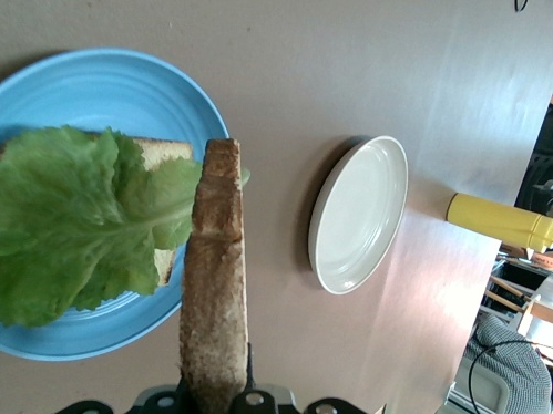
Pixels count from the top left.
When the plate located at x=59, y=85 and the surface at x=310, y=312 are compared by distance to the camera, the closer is the plate located at x=59, y=85.
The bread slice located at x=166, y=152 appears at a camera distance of 29 cm.
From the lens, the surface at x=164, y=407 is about 11 cm away.
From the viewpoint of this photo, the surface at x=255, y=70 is 35 cm away.
